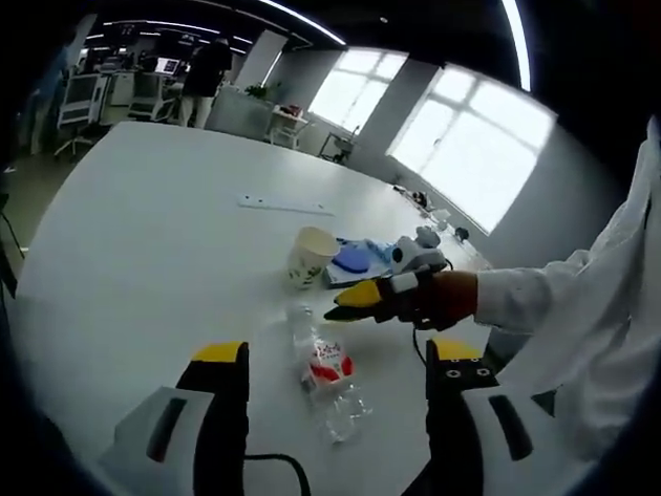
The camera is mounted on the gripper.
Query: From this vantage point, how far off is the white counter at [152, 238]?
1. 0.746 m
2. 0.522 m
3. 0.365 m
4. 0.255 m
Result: 4.
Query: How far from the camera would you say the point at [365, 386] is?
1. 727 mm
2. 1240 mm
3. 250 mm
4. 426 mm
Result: 3.
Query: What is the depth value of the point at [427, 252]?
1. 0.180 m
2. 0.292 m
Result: 2.
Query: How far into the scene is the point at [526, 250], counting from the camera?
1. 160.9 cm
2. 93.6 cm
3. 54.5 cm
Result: 1.
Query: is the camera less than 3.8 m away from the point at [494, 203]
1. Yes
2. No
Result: 1.
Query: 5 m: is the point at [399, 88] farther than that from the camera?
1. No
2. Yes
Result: 1.
